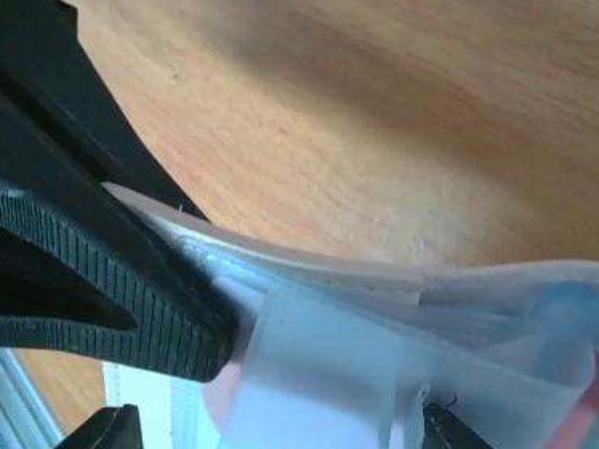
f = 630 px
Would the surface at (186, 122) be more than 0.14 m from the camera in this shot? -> yes
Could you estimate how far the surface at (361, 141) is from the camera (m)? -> 0.173 m
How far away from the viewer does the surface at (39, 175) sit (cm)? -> 9.5 cm
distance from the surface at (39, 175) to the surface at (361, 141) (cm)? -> 9.8 cm
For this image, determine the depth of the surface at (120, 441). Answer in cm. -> 8.5 cm
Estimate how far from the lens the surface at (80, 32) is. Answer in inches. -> 10.5 in
